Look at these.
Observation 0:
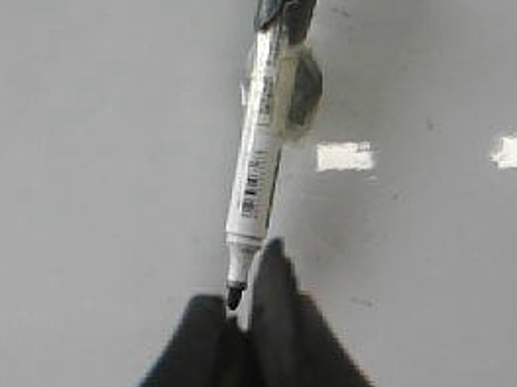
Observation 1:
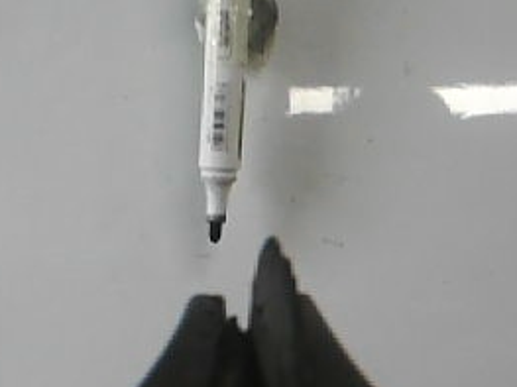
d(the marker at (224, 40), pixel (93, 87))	56 mm
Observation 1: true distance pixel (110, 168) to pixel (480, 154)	136 mm
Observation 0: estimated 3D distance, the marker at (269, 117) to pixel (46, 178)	106 mm
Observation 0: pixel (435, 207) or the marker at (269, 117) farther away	Pixel (435, 207)
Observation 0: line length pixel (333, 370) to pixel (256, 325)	21 mm
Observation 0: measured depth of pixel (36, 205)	355 mm
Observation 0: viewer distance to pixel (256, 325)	121 mm
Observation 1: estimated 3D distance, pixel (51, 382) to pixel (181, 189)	83 mm
